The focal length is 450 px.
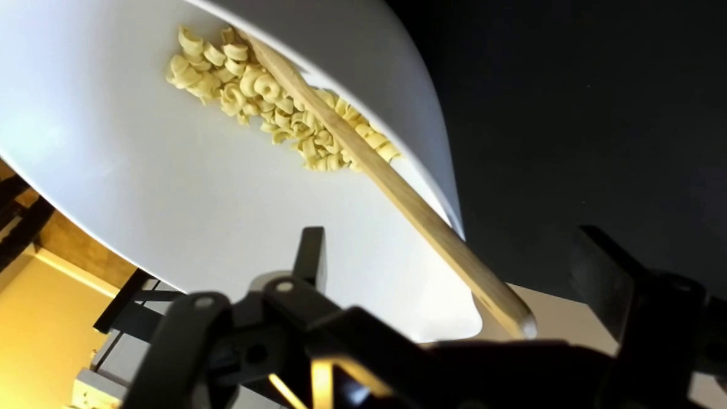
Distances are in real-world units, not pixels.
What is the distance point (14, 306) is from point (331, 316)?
4.88 metres

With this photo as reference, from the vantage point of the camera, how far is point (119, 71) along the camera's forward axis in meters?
0.33

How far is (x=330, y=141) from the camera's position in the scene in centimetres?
39.0

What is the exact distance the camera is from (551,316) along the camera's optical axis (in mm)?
526

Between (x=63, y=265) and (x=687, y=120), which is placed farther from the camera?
(x=63, y=265)

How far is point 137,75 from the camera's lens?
0.34 metres

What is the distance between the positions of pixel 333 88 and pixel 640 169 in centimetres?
27.5

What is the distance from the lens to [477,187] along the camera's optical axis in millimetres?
398

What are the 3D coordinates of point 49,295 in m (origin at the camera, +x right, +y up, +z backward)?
(-2.776, -0.800, -4.032)

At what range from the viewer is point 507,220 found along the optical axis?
0.41 meters

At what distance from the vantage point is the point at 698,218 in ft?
1.13

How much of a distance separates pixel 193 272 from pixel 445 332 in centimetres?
20.9

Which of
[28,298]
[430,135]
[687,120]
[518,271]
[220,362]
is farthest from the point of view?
[28,298]

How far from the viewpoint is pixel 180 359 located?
0.09m

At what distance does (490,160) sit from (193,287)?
0.26 meters

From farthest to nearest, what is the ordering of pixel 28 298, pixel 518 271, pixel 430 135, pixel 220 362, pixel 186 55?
pixel 28 298 > pixel 518 271 > pixel 186 55 > pixel 430 135 > pixel 220 362

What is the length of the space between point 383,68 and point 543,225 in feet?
0.90

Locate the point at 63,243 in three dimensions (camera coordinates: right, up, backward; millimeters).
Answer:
(-2404, -309, -3653)

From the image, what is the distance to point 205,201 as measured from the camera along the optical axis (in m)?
0.39

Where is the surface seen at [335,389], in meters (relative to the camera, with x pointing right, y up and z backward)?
(-0.006, -0.041, -0.100)

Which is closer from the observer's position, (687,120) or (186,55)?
(687,120)

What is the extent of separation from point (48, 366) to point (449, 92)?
4574mm

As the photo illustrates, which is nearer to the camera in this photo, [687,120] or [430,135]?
[430,135]
